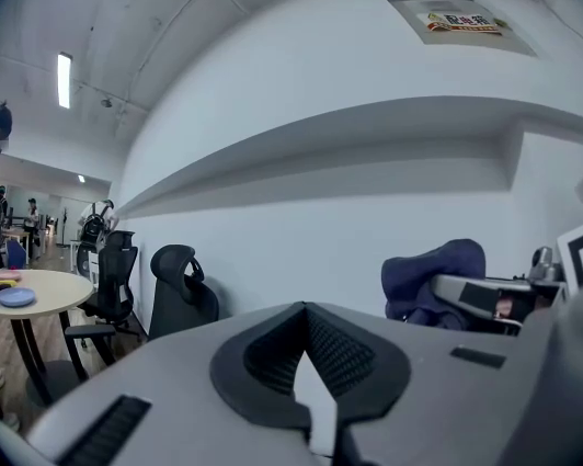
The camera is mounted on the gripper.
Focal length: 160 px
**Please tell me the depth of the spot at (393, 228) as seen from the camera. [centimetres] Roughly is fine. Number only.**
37

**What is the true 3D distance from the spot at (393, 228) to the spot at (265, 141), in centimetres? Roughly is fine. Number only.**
43

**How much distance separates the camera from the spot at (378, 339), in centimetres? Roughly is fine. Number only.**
6

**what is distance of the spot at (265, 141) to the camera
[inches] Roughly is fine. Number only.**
18

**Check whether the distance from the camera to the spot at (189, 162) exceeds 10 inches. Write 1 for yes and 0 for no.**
1

